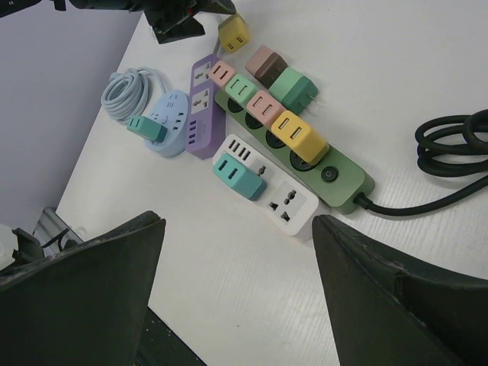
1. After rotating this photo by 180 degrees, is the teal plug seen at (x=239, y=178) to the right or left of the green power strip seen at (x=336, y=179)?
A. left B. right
B
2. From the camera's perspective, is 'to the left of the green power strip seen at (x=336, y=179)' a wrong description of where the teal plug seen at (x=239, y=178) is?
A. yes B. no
B
